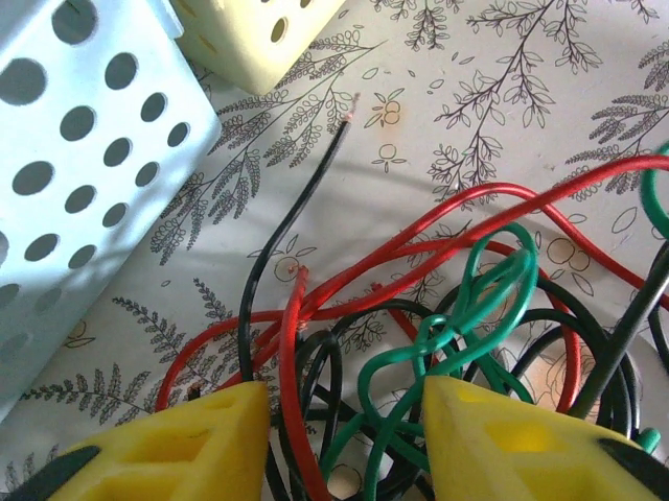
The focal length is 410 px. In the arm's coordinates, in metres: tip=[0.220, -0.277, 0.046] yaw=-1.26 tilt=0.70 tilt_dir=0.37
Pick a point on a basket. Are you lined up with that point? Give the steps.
Basket: at (108, 119)
Spot straight below the gripper: (350, 390)
Gap right in the image ≈ -0.052 m
Gap up in the image ≈ 0.063 m
Image right, in the arm's axes = (cos(yaw), sin(yaw)) = (cos(-1.26), sin(-1.26)) = (0.306, -0.952)
Image up, in the arm's axes = (-sin(yaw), cos(yaw)) = (0.952, 0.306)
Move = gap right × image right + gap up × image up = -0.052 × (0.306, -0.952) + 0.063 × (0.952, 0.306) = (0.044, 0.069) m
Goal = tip + move = (0.220, -0.277) + (0.044, 0.069) = (0.264, -0.208) m
Length of the move = √(0.044² + 0.069²) = 0.082 m
Lined up (within 0.02 m)? 0.082 ≥ 0.02, so no
